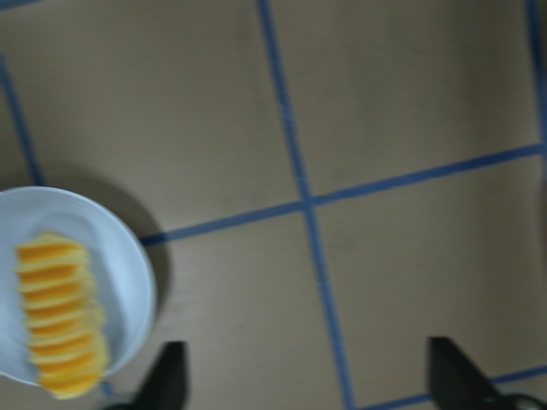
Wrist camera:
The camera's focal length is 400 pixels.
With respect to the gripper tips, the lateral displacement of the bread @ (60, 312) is 201 mm left.
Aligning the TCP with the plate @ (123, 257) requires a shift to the left.
